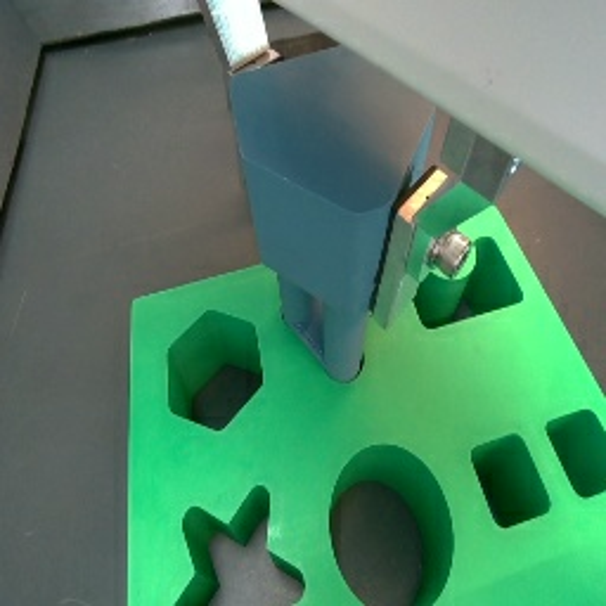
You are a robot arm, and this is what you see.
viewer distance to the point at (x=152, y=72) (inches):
16
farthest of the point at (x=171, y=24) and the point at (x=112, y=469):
point at (x=171, y=24)
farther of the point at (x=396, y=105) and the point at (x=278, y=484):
point at (x=278, y=484)
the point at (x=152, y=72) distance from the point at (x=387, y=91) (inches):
14
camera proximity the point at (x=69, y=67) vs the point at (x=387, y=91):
point at (x=387, y=91)
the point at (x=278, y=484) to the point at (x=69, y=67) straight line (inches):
17
